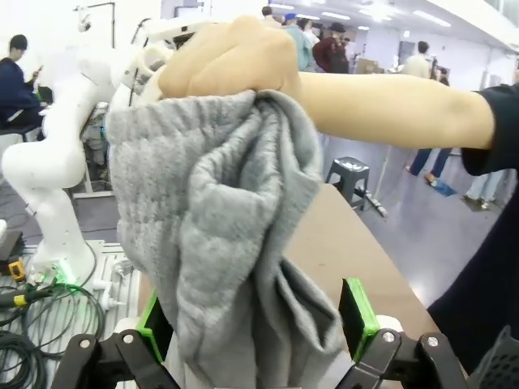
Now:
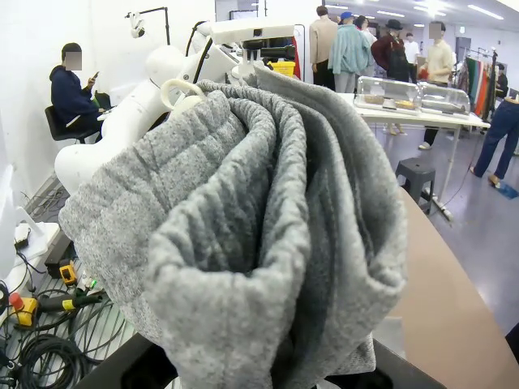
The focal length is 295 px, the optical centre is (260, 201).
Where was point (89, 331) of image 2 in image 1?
[41, 325]
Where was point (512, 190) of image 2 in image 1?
[449, 188]
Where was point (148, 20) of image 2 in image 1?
[95, 15]
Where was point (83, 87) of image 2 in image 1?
[26, 80]
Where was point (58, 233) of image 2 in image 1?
[5, 231]
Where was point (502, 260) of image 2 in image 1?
[436, 253]
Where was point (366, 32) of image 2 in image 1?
[308, 33]
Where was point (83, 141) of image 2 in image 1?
[24, 136]
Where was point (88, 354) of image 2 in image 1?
[42, 348]
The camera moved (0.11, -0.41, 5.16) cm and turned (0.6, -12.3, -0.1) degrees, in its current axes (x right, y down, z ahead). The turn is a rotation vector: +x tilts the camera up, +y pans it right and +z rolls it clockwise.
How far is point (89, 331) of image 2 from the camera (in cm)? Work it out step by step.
Match in image 1: (41, 325)
Lens distortion: too large to triangulate
Depth by eye ≈ 60.1 cm
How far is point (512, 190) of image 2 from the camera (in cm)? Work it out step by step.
Match in image 1: (449, 188)
Lens distortion: too large to triangulate
Depth by eye ≈ 239.6 cm
